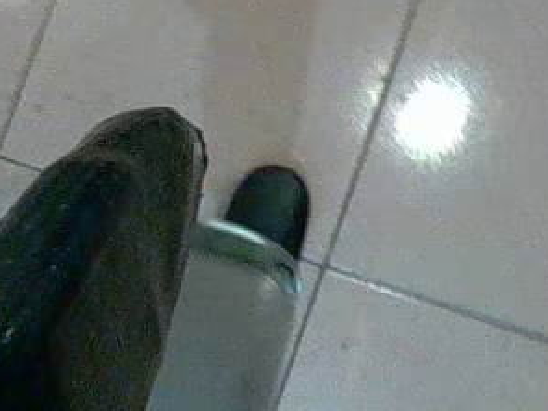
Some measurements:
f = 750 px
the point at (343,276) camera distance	0.637 metres
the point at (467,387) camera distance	0.638 metres
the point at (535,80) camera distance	0.622 metres
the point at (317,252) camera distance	0.636 metres
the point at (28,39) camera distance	0.637 metres
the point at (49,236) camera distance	0.069 metres
